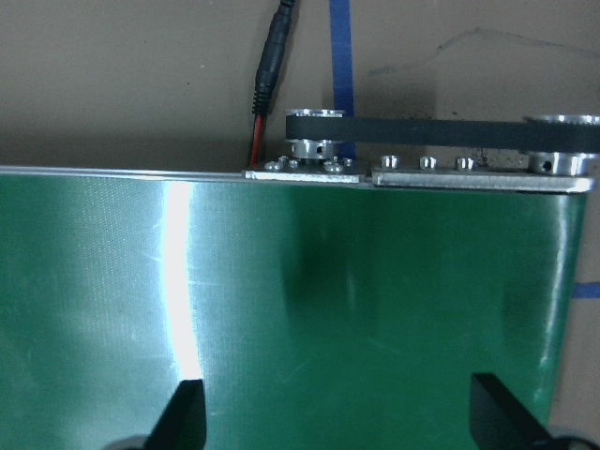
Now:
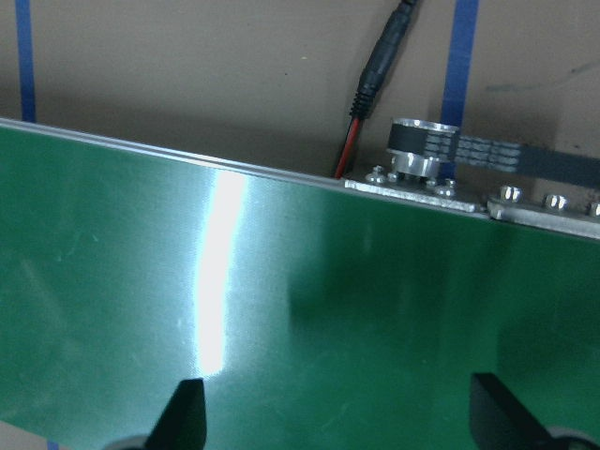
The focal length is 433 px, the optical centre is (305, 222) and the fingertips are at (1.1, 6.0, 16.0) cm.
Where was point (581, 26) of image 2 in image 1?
[440, 7]
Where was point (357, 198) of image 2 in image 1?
[257, 186]
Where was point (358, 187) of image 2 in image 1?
[257, 177]
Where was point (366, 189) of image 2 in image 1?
[264, 177]
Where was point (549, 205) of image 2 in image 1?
[423, 166]
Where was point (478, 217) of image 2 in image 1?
[363, 186]
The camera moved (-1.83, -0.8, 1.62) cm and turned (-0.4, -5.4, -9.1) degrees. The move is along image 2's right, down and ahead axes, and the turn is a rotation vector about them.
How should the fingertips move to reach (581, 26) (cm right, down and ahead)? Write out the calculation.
Same point in image 1: (440, 7)
Lens distortion: small
Corrected for the turn = (440, 7) rotated by (0.4, 5.4, 9.1) degrees = (521, 23)
Parallax in x = 521 - 581 = -60 px
Pixels from centre = 521 - 305 = 216 px
Depth = (focal length × move right - pixels from centre × move ahead) / parallax = (433 × (-1.83) - 216 × 1.62) / (-60) = (-792.39 - 349.92) / (-60) = -1142.31 / (-60) = 19.0 cm
Right of the camera = (x - centre x) × depth / focal length = (581 - 305) × 19.0 / 433 = 12.1 cm
Down from the camera = (y - centre y) × depth / focal length = (26 - 222) × 19.0 / 433 = -8.6 cm
From the fingertips = (right, down, depth) - fingertips = (12.1, -8.6, 19.0) - (1.1, 6.0, 16.0) = (11.0, -14.6, 3.0) cm
Between the fingers? no
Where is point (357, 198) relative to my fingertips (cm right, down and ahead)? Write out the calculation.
Same point in image 1: (257, 186)
Lens distortion: small
Corrected for the turn = (257, 186) rotated by (0.4, 5.4, 9.1) degrees = (304, 179)
Parallax in x = 304 - 357 = -53 px
Pixels from centre = 304 - 305 = -1 px
Depth = (focal length × move right - pixels from centre × move ahead) / parallax = (433 × (-1.83) - (-1) × 1.62) / (-53) = (-792.39 - (-1.62)) / (-53) = -790.77 / (-53) = 14.9 cm
Right of the camera = (x - centre x) × depth / focal length = (357 - 305) × 14.9 / 433 = 1.8 cm
Down from the camera = (y - centre y) × depth / focal length = (198 - 222) × 14.9 / 433 = -0.8 cm
From the fingertips = (right, down, depth) - fingertips = (1.8, -0.8, 14.9) - (1.1, 6.0, 16.0) = (0.7, -6.8, -1.1) cm
Between the fingers? no
